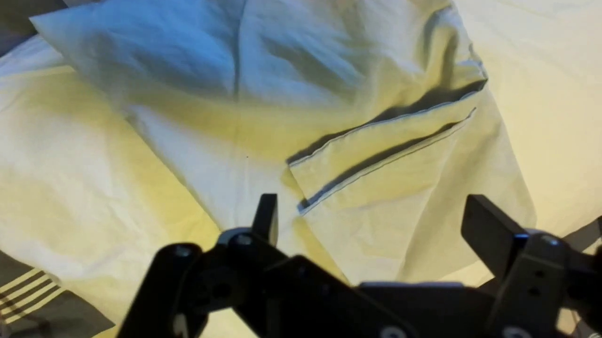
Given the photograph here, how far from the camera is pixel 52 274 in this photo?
26.6 centimetres

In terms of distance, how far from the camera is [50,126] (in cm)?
24.4

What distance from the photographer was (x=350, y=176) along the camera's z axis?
0.287 metres

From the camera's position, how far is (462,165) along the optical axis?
292 mm

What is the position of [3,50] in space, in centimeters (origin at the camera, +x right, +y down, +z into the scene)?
(-21.4, -8.6, 24.8)

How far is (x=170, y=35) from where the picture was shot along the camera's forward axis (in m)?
0.231

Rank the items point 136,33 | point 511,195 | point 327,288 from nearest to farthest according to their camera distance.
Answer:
point 327,288
point 136,33
point 511,195

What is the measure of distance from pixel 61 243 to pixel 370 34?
0.906 ft

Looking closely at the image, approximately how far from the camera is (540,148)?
320mm

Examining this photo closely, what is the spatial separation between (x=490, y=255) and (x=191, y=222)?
0.214 m

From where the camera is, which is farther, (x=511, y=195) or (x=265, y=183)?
(x=511, y=195)

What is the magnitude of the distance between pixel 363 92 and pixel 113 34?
174mm

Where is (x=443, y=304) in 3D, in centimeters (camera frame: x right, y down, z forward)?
(3.6, 3.5, 8.9)

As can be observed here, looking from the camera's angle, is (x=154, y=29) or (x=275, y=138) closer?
(x=154, y=29)

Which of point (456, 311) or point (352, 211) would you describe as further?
point (352, 211)

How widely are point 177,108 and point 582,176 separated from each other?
0.395 m

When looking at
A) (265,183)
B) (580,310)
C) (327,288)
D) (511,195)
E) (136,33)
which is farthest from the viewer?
(511,195)

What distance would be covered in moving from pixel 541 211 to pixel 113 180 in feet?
1.311

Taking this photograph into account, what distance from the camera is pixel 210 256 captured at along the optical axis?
11.5 cm

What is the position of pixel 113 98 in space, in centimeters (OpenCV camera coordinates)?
(-12.9, -4.9, 23.5)

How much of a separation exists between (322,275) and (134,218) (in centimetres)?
22.0

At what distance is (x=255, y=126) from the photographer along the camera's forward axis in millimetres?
260

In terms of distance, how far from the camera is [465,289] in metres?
0.095
